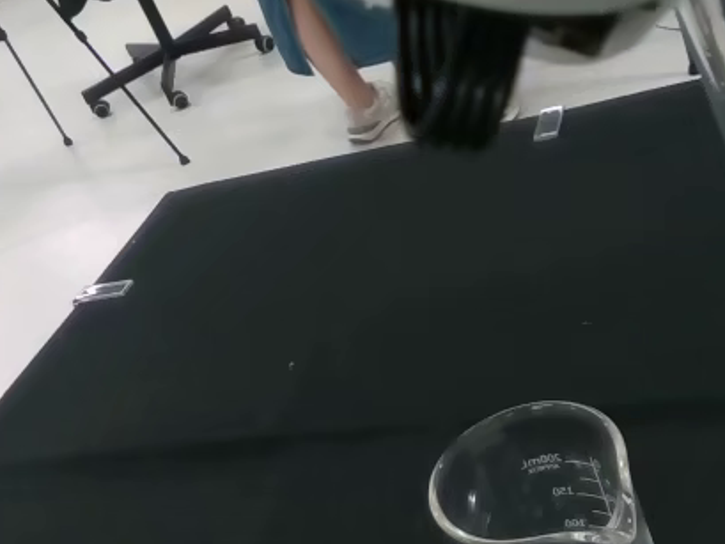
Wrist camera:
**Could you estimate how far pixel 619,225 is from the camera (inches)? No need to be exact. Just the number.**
25

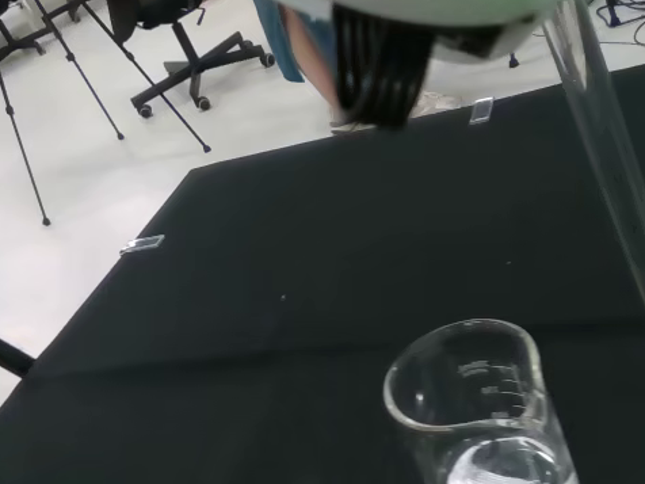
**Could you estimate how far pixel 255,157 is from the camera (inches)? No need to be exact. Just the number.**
35

